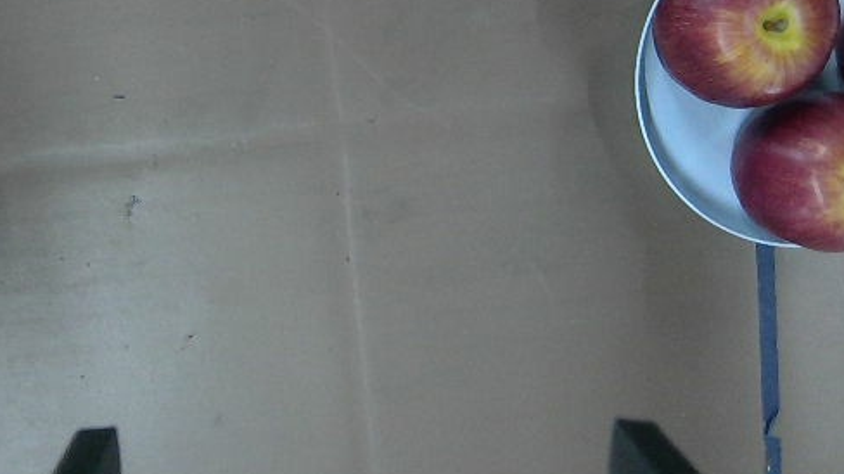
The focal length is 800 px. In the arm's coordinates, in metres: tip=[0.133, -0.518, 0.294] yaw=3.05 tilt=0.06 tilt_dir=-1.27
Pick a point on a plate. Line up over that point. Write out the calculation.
Plate: pixel (687, 128)
Spot straight below the gripper: (336, 237)
Offset right in the image ≈ 0.191 m
Offset up in the image ≈ 0.058 m
Image right, in the arm's axes = (cos(yaw), sin(yaw)) = (cos(3.05), sin(3.05)) = (-0.996, 0.091)
Image up, in the arm's axes = (-sin(yaw), cos(yaw)) = (-0.091, -0.996)
Move = offset right × image right + offset up × image up = 0.191 × (-0.996, 0.091) + 0.058 × (-0.091, -0.996) = (-0.196, -0.040) m
Goal = tip + move = (0.133, -0.518) + (-0.196, -0.040) = (-0.063, -0.558) m
Length of the move = √((-0.196)² + (-0.040)²) = 0.200 m
Already lined up (within 0.02 m)? 0.200 ≥ 0.02, so no
